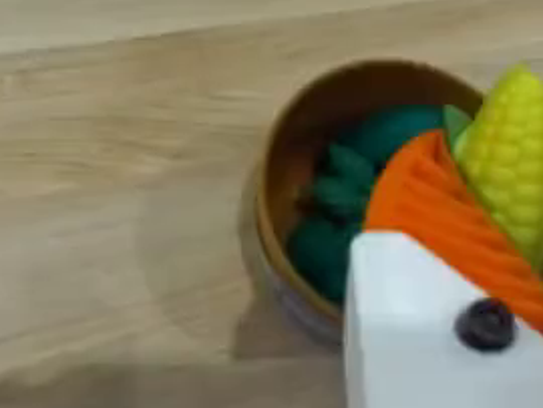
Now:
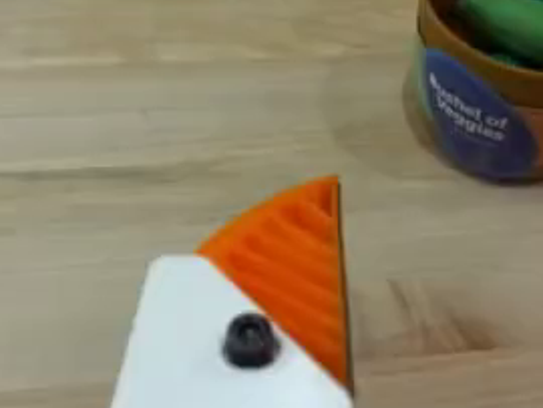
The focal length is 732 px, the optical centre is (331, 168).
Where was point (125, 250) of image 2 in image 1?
out of view
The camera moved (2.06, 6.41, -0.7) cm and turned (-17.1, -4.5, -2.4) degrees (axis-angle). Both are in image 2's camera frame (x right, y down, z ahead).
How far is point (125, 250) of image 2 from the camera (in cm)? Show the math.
Same point in image 1: out of view, so can't triangulate
Depth ≈ 38.0 cm
